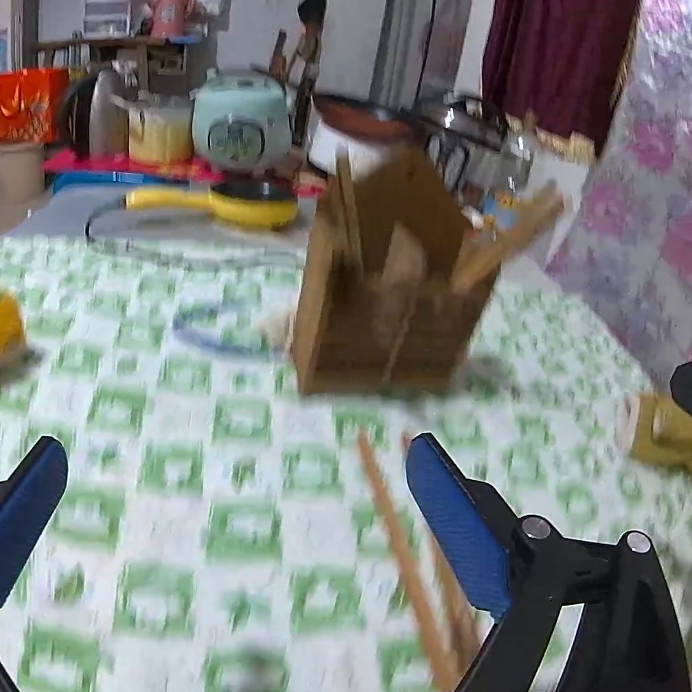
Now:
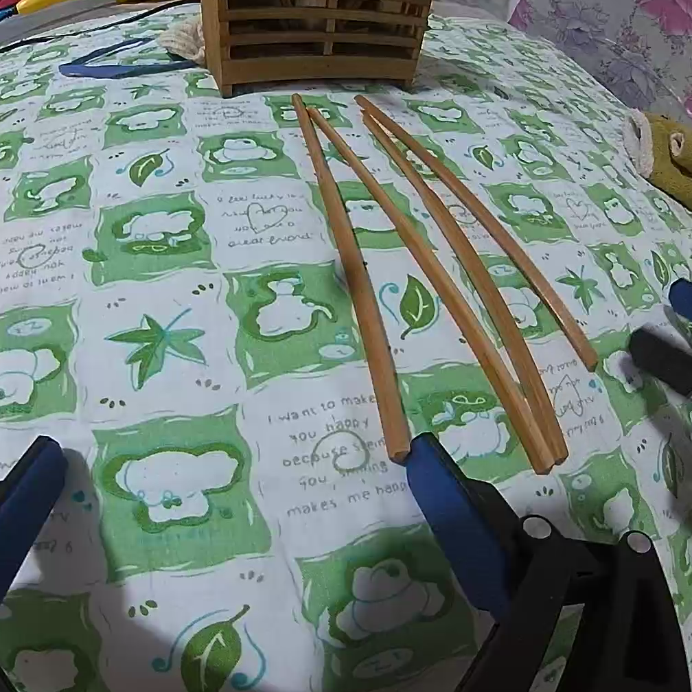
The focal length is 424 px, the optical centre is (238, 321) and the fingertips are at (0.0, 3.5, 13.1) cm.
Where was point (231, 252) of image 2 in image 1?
[294, 554]
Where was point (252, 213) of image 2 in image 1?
[311, 530]
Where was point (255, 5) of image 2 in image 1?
[342, 334]
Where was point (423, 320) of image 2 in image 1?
[399, 612]
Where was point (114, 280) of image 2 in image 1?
[220, 562]
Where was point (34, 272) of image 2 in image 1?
[165, 542]
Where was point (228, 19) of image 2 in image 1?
[321, 343]
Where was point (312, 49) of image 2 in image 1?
[376, 369]
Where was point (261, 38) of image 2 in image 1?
[340, 357]
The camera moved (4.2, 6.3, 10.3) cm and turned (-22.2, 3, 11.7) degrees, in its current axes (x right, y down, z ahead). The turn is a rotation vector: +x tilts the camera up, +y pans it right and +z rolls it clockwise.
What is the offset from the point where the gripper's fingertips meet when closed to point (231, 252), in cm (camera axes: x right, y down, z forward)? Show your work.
In image 1: (294, 554)
Lens distortion: too large to triangulate
Depth ~ 15.5 cm
Right of the camera = (x - centre x) * depth / focal length = (231 - 238) * 15.5 / 424 = -0.3 cm
Down from the camera = (y - centre y) * depth / focal length = (252 - 321) * 15.5 / 424 = -2.5 cm
Offset = (right, down, depth) - fingertips = (-0.3, -2.5, 15.5) - (0.0, 3.5, 13.1) = (-0.3, -6.0, 2.4) cm
Between the fingers? no
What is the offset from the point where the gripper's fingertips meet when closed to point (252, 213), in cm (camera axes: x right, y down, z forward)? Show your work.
In image 1: (311, 530)
Lens distortion: too large to triangulate
Depth ~ 16.7 cm
Right of the camera = (x - centre x) * depth / focal length = (252 - 238) * 16.7 / 424 = 0.6 cm
Down from the camera = (y - centre y) * depth / focal length = (213 - 321) * 16.7 / 424 = -4.3 cm
Offset = (right, down, depth) - fingertips = (0.6, -4.3, 16.7) - (0.0, 3.5, 13.1) = (0.6, -7.8, 3.6) cm
Between the fingers? no
